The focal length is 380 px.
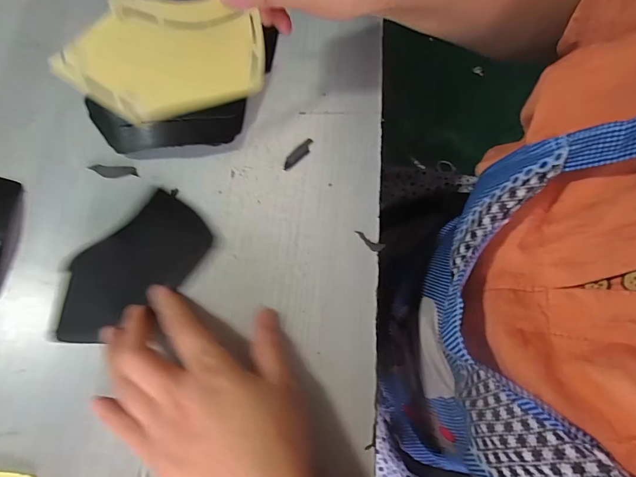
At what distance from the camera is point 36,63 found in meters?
0.34

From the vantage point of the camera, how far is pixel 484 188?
0.933 ft

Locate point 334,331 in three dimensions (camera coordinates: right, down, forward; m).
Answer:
(0.011, 0.070, 0.288)

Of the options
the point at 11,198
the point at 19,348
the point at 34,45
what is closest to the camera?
the point at 19,348

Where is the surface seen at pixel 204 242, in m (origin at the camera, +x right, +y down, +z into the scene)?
(-0.092, 0.003, 0.303)

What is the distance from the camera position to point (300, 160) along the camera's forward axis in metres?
0.33

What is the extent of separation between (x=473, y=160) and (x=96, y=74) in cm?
129.5

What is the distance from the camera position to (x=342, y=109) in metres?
0.35

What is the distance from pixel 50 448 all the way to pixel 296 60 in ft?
1.24

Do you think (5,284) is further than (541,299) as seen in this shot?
Yes

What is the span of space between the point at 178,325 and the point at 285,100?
0.718 feet

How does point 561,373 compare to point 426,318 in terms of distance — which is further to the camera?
point 426,318

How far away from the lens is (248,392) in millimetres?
229

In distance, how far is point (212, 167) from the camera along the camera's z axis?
1.066ft

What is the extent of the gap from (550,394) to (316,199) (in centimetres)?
20.2

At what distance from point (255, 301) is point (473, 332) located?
0.15 m

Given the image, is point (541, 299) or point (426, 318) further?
point (426, 318)

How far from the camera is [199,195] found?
0.32 m

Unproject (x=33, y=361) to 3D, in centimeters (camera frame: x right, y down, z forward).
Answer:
(-20.7, 8.9, 26.4)

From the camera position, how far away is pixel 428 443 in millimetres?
346

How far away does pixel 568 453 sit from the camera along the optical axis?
188 millimetres

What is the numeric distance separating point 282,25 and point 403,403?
1.137 ft

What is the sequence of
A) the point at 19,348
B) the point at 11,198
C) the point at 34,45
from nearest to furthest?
the point at 19,348
the point at 11,198
the point at 34,45
